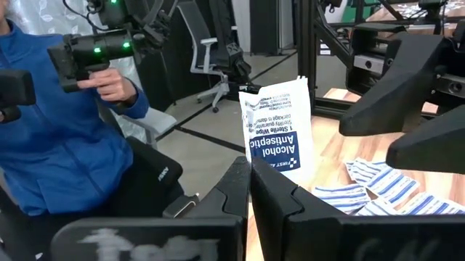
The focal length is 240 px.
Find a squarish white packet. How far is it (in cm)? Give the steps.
Pixel: (277, 113)
Edges: (244, 136), (311, 129)
Apparent size = √((311 - 244)² + (136 - 129)²) = 67 px
Physical size ≈ 3.2 cm
Depth = focal length · physical size / apparent size = 240 · 3.2 / 67 = 11.5 cm
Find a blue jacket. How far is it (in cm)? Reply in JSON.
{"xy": [67, 154], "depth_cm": 67.0}
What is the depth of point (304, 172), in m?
0.11
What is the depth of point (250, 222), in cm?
37.0
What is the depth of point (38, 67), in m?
0.59
